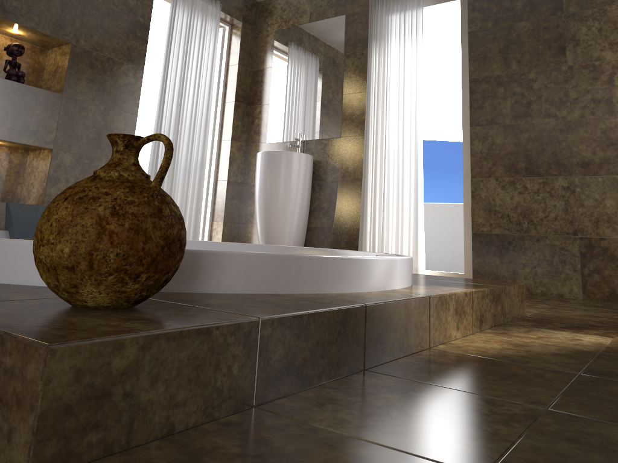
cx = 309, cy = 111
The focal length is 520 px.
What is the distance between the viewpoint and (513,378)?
1.03 metres

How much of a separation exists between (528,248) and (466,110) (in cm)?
103

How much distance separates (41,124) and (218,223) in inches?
69.5

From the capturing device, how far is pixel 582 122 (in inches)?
127

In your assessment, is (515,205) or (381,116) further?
(381,116)

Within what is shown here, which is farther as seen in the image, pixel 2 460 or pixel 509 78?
pixel 509 78

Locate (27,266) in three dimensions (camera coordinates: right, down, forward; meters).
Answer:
(-0.56, 0.31, 1.05)

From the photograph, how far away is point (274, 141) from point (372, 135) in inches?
38.2

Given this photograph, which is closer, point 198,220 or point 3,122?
point 3,122

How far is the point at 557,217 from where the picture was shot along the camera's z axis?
10.4ft

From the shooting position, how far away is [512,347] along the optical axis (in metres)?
1.36

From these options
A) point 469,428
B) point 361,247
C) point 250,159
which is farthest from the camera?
point 250,159

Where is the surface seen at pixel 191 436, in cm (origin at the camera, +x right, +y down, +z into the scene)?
(-14, 40, 64)

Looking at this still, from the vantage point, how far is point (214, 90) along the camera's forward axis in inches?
190

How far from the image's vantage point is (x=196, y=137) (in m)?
4.28

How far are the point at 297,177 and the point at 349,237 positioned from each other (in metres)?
0.60

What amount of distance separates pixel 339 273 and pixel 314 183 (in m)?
3.01

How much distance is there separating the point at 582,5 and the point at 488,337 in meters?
2.64

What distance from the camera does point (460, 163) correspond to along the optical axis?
18207 mm

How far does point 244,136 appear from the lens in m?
4.78

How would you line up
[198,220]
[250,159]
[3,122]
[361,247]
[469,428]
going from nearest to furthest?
[469,428]
[3,122]
[361,247]
[198,220]
[250,159]

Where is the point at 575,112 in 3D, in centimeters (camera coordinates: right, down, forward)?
(167, 0, 326)

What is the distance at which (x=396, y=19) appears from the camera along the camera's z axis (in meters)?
4.14
